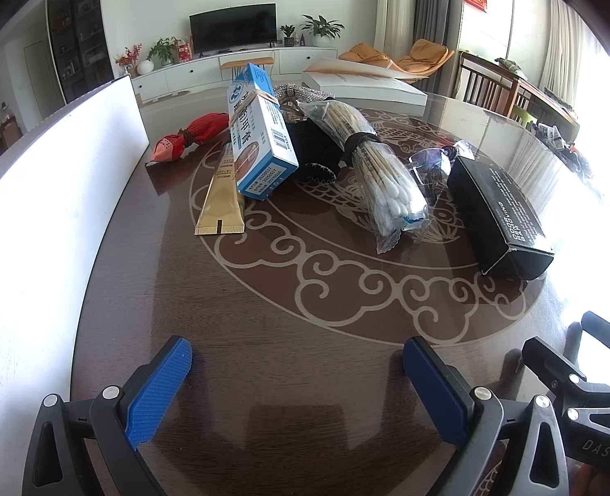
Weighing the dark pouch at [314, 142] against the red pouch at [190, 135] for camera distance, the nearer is the dark pouch.
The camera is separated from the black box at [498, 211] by 0.133 meters.
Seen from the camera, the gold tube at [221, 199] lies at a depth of 0.166 meters.
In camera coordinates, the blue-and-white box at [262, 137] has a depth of 0.150 meters.
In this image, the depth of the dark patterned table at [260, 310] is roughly 0.125 meters.
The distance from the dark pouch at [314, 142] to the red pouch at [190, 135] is 0.133 meters.
